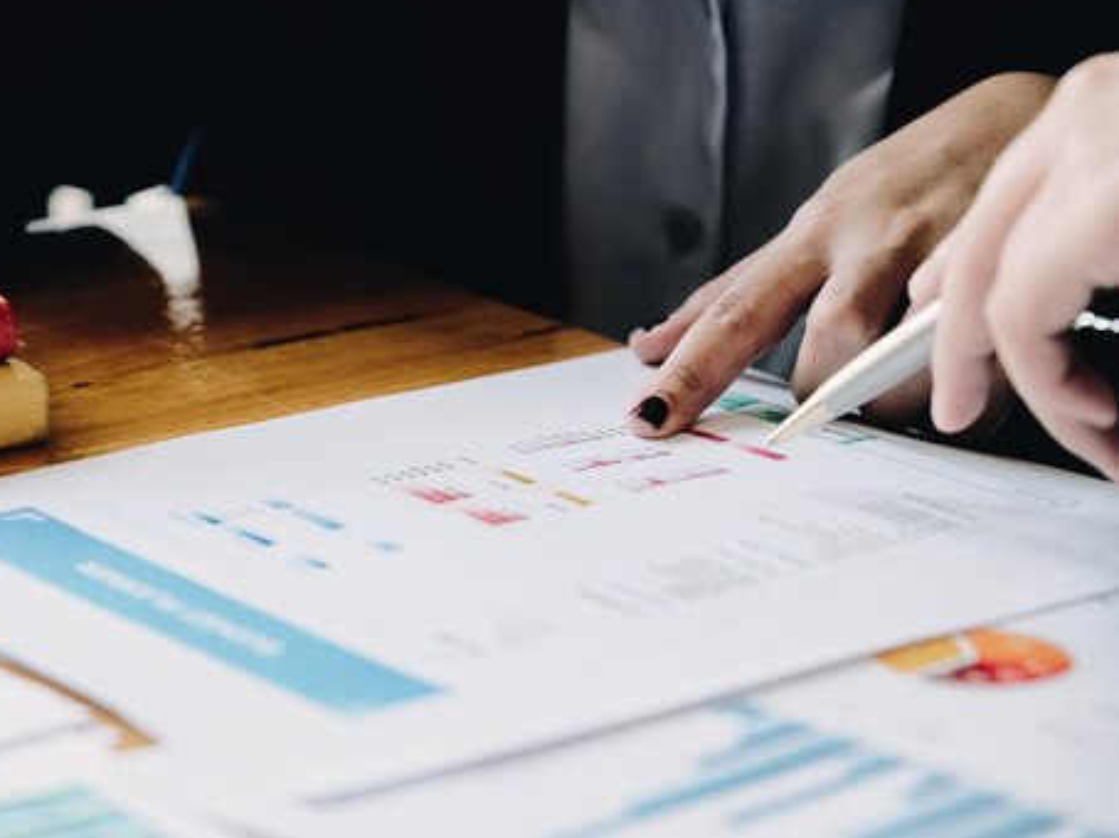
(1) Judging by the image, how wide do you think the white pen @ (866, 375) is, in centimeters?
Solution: 0.9 cm
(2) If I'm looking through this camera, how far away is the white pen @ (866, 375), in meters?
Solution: 0.665 m
